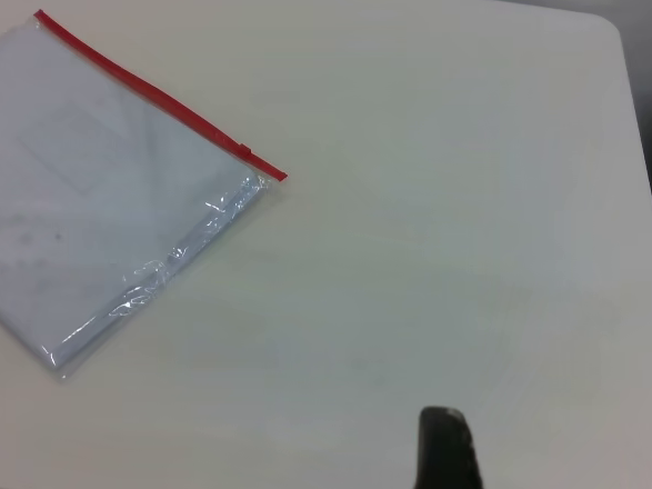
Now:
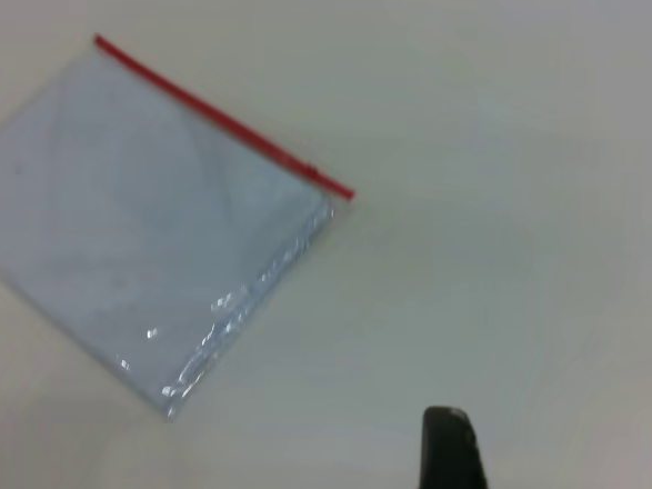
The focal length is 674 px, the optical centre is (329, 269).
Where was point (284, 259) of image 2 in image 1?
[208, 231]
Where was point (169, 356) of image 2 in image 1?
[71, 315]
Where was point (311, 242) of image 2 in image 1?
[238, 219]
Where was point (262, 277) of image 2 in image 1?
[182, 247]
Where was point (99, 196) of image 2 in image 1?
[16, 154]
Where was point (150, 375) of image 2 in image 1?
[46, 333]
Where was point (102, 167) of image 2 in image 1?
[24, 128]
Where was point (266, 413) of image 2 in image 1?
[171, 381]
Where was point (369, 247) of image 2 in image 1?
[296, 228]
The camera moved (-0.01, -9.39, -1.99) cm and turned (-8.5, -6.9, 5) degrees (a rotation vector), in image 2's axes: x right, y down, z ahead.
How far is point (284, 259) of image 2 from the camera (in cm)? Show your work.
In image 1: (208, 231)
Lens distortion: small
With the camera's turn undone = (208, 231) rotated by (8.5, 6.9, -5) degrees = (282, 138)
Shift in y = 138 − 259 = -121 px
Pixels from centre = 138 − 269 = -131 px
Depth = (focal length × move down − pixels from centre × move ahead) / shift = (674 × (-9.39) − (-131) × (-1.99)) / (-121) = (-6328.86 − 260.69) / (-121) = -6589.55 / (-121) = 54.5 cm
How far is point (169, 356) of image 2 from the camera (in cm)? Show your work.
In image 1: (71, 315)
Lens distortion: small
With the camera's turn undone = (71, 315) rotated by (8.5, 6.9, -5) degrees = (161, 233)
Shift in y = 233 − 356 = -123 px
Pixels from centre = 233 − 269 = -36 px
Depth = (focal length × move down − pixels from centre × move ahead) / shift = (674 × (-9.39) − (-36) × (-1.99)) / (-123) = (-6328.86 − 71.64) / (-123) = -6400.5 / (-123) = 52.0 cm
